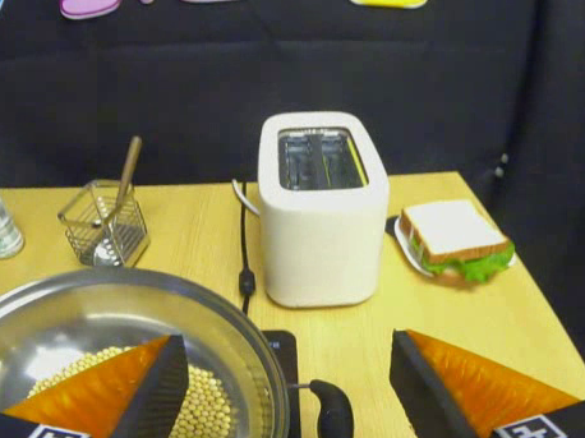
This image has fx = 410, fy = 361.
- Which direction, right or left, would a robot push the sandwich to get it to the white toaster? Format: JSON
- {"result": "left"}
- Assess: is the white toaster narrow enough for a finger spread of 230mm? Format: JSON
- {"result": true}
